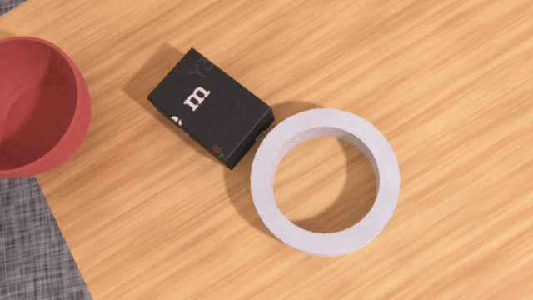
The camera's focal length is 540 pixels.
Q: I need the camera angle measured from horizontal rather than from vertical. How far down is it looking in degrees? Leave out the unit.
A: 73
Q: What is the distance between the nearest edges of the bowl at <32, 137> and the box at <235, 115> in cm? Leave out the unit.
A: 4
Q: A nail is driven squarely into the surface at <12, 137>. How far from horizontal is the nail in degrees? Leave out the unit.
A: 90
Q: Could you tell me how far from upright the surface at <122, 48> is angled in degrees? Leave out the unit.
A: 90
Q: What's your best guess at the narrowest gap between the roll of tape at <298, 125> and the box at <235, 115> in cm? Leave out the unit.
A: 1
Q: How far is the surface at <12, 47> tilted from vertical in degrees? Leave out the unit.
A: 5
